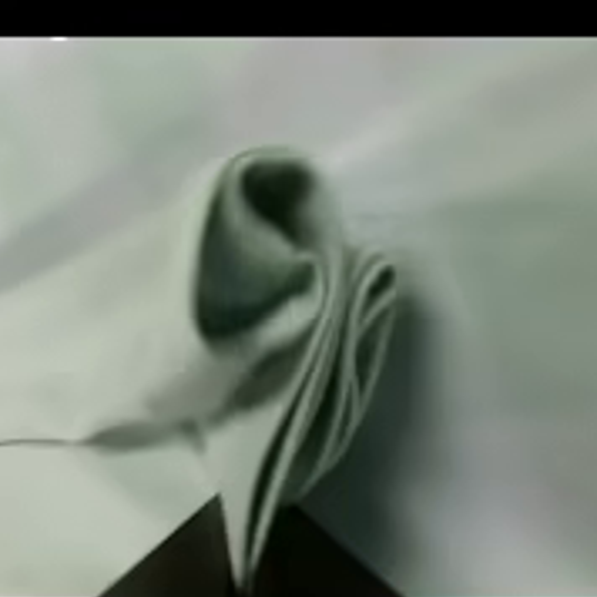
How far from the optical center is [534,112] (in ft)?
0.421

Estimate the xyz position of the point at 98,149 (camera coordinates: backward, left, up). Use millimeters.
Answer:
(-204, 53, 40)

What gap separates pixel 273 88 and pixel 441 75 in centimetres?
3.8

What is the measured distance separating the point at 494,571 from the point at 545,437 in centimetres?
3.3

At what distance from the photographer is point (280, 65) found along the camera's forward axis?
6.26 inches

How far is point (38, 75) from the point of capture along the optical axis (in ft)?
0.701

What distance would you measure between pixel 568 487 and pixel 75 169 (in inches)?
5.82

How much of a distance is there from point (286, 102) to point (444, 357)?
61 millimetres

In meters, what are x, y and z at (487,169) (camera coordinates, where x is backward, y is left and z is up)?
(-0.136, -0.032, 0.022)

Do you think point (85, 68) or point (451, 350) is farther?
point (85, 68)

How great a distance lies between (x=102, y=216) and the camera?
0.675 feet

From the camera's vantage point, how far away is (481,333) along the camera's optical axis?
0.473ft

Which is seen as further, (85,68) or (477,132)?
(85,68)

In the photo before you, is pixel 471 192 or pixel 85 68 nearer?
pixel 471 192

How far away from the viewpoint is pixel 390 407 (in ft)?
0.528

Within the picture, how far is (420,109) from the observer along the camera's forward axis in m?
0.142

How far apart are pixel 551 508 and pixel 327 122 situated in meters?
0.085

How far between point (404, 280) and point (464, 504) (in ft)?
0.154

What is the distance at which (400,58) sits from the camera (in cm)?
14.2

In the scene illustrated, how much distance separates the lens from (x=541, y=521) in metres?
0.144

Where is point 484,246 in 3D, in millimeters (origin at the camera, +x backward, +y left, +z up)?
(-140, -33, 9)
